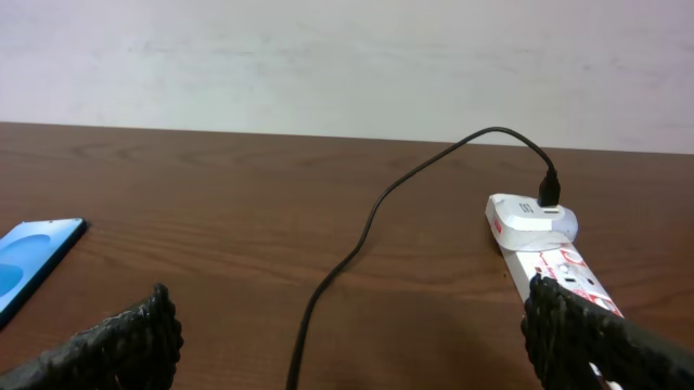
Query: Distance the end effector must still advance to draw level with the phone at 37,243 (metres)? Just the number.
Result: 0.235
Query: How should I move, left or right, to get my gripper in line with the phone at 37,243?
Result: left
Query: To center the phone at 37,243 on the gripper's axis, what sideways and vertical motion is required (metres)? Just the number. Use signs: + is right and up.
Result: -0.321, -0.127
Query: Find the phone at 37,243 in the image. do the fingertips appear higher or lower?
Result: lower
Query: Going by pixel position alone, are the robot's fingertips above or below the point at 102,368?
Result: above
